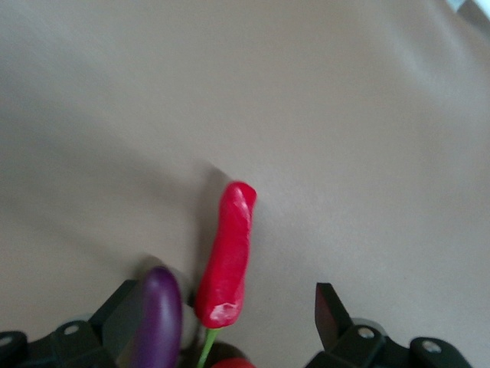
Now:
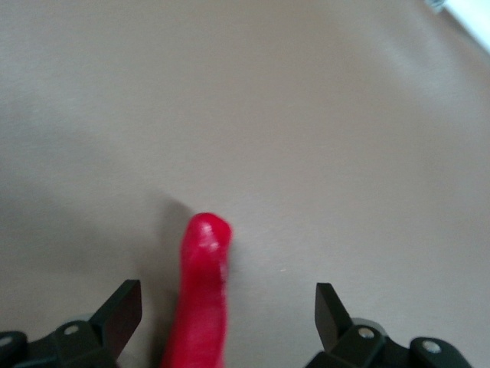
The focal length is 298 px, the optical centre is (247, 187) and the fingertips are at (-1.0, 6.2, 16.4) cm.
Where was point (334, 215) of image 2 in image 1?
[340, 186]
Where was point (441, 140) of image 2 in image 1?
[441, 128]
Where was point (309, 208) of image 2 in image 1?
[320, 179]
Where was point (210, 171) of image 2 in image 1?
[243, 147]
